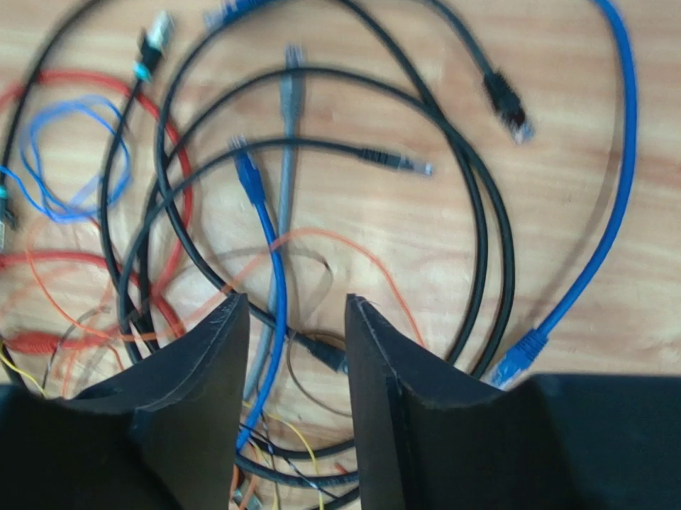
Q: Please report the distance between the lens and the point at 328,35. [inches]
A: 11.1
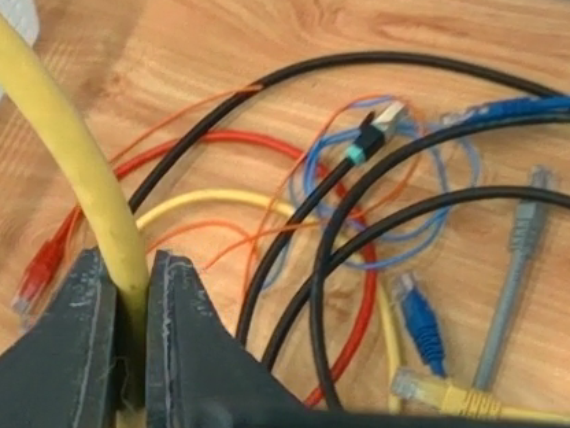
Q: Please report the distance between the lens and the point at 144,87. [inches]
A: 20.6
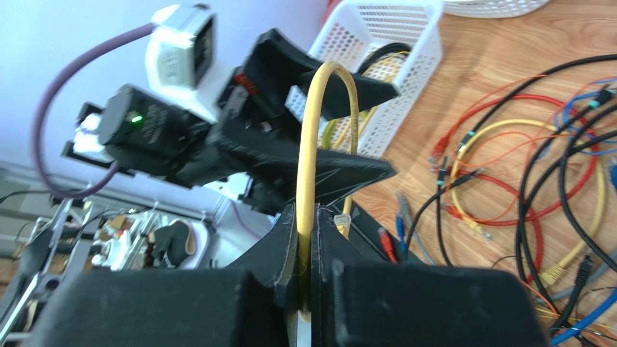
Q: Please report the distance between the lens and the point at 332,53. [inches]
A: 25.8
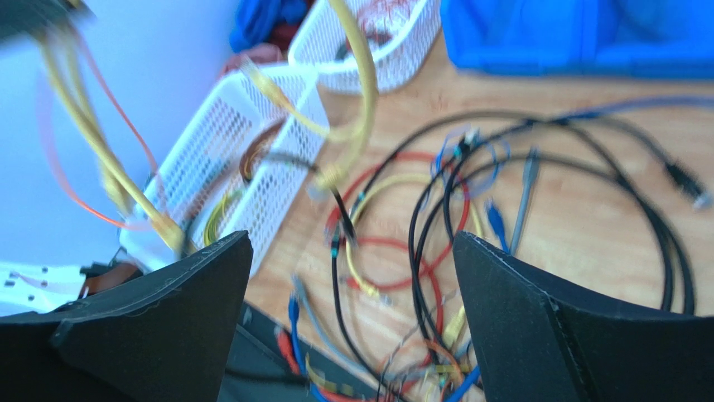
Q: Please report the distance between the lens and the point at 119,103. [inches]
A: 27.8
